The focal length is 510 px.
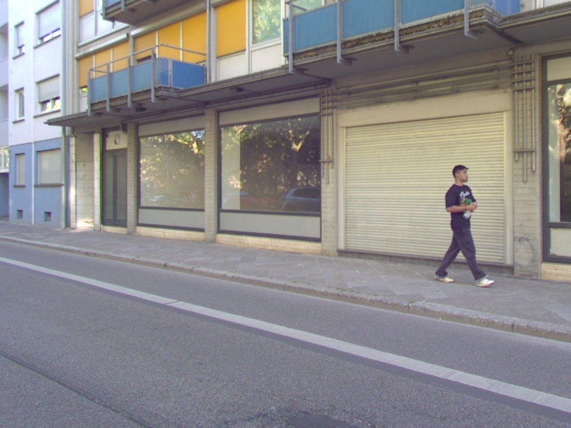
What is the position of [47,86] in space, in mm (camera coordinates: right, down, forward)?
(-9396, -4934, 20553)

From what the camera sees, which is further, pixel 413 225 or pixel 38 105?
pixel 38 105

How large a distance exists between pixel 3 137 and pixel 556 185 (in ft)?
79.0

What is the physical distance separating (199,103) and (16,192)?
13.8 m

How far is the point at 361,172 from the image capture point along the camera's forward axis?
32.8 ft

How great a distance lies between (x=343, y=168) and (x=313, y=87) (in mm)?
1783

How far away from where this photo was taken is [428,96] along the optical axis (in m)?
8.91

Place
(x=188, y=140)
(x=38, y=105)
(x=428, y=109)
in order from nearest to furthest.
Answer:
(x=428, y=109), (x=188, y=140), (x=38, y=105)

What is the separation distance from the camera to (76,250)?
44.7 feet

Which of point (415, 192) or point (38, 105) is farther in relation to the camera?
point (38, 105)

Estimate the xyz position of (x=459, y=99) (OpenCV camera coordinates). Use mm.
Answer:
(2977, -1900, 8490)

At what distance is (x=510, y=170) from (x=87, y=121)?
13.5m

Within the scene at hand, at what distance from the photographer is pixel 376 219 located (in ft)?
32.2

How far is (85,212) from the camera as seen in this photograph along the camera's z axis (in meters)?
19.1

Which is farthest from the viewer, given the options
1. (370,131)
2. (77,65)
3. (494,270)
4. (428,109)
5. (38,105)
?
(38,105)

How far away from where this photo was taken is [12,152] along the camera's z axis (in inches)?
919

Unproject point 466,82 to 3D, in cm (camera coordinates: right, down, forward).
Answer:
(306, -216, 836)

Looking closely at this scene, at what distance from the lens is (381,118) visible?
9597mm

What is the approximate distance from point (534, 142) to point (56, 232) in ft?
53.6

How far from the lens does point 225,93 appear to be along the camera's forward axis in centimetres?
1182

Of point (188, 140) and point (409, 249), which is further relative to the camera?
point (188, 140)

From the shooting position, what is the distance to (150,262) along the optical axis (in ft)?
36.2

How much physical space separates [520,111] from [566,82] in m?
0.75
